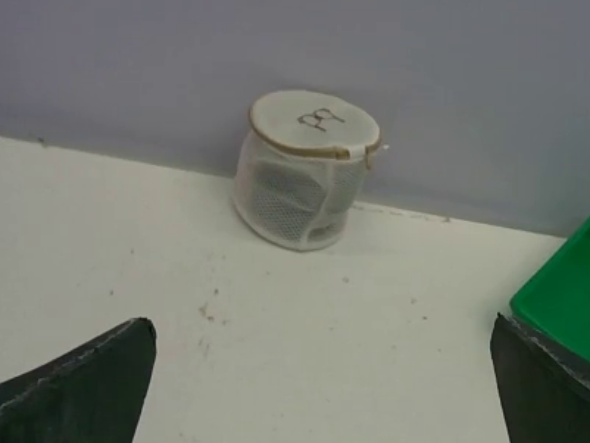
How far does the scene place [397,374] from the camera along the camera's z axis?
0.623m

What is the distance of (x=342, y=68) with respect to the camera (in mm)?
738

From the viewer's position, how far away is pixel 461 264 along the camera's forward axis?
794 mm

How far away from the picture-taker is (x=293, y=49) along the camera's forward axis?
0.719 metres

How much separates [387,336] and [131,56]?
45.4 centimetres

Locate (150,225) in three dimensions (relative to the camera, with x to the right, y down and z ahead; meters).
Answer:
(-0.167, 0.005, 0.696)

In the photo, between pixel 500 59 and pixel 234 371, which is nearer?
pixel 234 371

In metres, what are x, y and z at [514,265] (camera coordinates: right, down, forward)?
(0.327, 0.066, 0.824)

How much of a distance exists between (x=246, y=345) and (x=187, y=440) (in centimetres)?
11.9

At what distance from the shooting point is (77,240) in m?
0.650

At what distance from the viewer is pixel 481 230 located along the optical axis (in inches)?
34.13

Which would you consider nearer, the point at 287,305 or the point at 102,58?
the point at 287,305

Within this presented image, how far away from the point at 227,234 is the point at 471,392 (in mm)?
344

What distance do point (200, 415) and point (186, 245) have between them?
21.9cm

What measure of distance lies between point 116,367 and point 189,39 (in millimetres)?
639

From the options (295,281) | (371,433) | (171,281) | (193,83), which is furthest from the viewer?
(193,83)

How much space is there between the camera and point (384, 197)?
88.7cm

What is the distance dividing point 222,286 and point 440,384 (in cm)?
26.8

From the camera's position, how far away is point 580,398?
0.288 ft

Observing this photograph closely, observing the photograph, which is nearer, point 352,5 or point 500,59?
point 352,5

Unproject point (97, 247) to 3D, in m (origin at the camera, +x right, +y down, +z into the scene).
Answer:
(-0.212, 0.029, 0.650)

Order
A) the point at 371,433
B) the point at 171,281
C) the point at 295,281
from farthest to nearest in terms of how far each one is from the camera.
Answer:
the point at 295,281 → the point at 171,281 → the point at 371,433

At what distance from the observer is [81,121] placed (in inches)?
30.48
